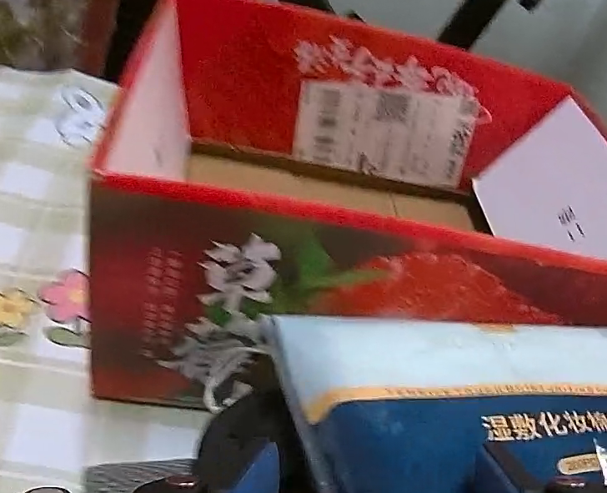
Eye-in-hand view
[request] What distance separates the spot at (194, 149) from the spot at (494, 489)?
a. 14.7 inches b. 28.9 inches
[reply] a.
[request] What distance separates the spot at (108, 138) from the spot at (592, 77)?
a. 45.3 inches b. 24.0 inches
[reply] a.
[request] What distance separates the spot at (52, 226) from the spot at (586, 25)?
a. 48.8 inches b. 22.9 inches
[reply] a.
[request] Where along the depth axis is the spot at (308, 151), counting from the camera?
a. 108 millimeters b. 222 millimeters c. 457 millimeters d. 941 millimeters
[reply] c.
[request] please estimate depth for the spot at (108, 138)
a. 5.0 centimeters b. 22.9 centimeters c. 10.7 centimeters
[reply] b.
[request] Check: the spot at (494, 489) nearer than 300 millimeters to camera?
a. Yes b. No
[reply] a.
